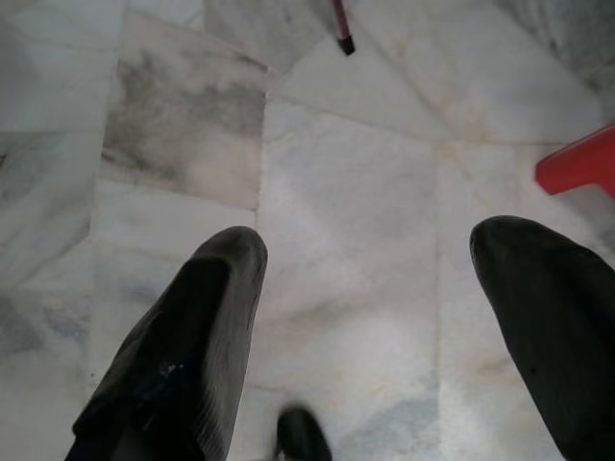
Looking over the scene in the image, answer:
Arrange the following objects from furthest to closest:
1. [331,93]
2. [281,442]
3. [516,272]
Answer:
[331,93] → [281,442] → [516,272]

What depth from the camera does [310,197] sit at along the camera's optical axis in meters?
0.699

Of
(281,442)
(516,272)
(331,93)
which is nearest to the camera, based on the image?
(516,272)

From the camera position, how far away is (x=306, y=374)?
2.095 ft

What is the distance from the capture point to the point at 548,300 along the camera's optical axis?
7.0cm

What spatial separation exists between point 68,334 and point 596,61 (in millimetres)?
1162

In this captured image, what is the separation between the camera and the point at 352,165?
27.94 inches

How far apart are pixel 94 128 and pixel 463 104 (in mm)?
733

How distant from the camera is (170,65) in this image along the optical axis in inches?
30.62

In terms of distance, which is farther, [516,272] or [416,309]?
[416,309]

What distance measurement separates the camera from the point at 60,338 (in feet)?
2.188

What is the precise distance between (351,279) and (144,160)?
446 mm

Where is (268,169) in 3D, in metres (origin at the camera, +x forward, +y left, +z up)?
(0.713, 0.073, 0.105)

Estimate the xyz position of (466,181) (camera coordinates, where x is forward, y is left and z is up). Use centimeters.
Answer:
(70.3, -28.6, 8.3)

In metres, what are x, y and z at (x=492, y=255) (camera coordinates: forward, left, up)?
(0.091, -0.043, -0.007)

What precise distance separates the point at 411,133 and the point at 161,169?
0.471m

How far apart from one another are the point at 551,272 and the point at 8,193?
37.25 inches

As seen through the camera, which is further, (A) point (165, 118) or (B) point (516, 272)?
(A) point (165, 118)

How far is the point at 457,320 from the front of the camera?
651mm

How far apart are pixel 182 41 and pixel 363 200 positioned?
1.618 feet

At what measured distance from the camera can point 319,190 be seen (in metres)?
0.701

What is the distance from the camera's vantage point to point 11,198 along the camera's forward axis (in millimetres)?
761
